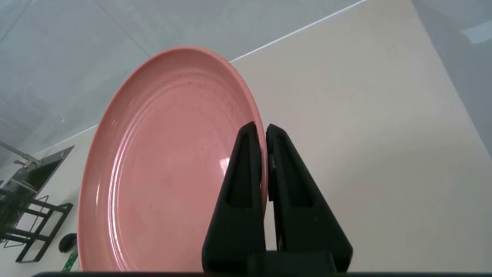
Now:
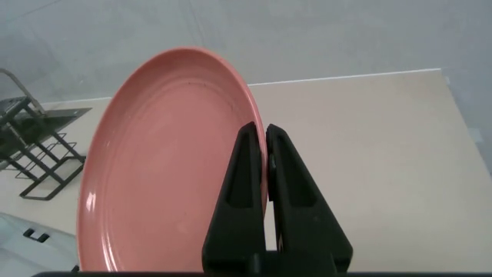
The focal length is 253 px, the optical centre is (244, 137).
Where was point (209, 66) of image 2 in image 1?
moved
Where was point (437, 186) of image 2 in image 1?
[401, 163]
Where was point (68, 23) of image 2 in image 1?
[13, 72]
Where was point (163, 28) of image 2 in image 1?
[96, 46]
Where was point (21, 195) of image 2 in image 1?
[17, 261]
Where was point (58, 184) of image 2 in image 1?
[43, 242]
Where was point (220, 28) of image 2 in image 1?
[148, 25]
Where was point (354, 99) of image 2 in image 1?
[304, 60]
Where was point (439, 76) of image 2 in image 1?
out of view
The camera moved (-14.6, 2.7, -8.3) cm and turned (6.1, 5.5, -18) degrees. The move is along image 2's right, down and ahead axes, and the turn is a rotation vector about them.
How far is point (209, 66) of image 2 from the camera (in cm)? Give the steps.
Match in image 1: it moved, so can't triangulate
Estimated depth ≈ 14.9 cm
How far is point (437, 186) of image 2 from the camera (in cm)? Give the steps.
Match in image 1: (401, 163)
Lens distortion: small
With the camera's turn undone = (401, 163) rotated by (-6.1, -5.5, 18) degrees = (354, 231)
Shift in x = 354 − 437 = -83 px
Pixels from centre = 354 − 244 = 110 px
Depth = (focal length × move right − pixels from centre × move ahead) / shift = (253 × (-14.6) − 110 × (-8.3)) / (-83) = (-3693.8 − (-913)) / (-83) = -2780.8 / (-83) = 33.5 cm
